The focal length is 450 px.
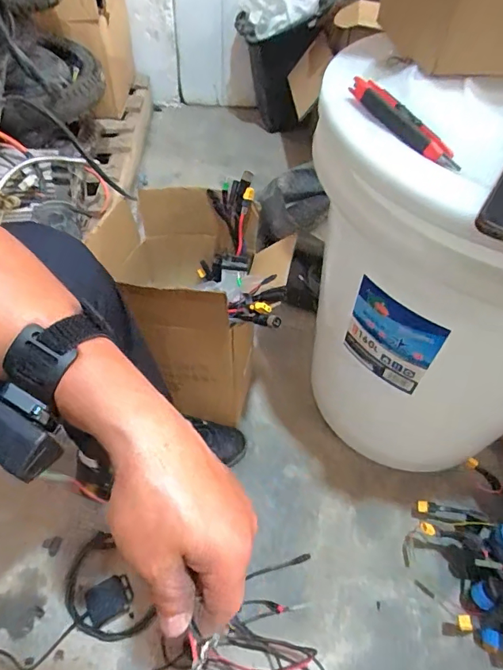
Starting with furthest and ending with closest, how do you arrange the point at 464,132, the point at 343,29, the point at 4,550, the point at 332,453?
the point at 343,29 → the point at 332,453 → the point at 4,550 → the point at 464,132

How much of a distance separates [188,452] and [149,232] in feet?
1.662

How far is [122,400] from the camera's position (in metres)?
0.267

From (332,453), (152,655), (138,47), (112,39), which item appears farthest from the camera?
(138,47)

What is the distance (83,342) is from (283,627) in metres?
0.551

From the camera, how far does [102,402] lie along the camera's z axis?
0.857ft

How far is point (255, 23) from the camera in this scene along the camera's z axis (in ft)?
4.093

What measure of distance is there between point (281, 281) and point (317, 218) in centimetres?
71.4

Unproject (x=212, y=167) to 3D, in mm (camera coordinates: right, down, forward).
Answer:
(-113, -480, 1298)

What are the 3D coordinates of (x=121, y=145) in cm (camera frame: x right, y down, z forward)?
(-34.2, -49.9, 119.0)

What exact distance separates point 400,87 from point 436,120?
53 mm

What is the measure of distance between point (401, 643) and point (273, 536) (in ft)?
0.717

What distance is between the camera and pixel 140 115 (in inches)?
52.16

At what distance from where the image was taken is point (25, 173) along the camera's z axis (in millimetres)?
862

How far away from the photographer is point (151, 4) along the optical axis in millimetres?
1280

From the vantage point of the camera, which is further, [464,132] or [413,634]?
[413,634]

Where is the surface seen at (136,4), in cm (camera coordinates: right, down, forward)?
(-33.5, -96.0, 131.8)

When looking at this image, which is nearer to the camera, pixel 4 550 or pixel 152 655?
pixel 152 655

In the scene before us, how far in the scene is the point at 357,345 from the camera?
0.594m

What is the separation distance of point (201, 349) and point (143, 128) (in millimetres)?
990

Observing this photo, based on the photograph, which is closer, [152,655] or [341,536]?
[152,655]

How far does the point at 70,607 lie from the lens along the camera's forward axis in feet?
2.079

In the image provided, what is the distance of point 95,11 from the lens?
1085mm
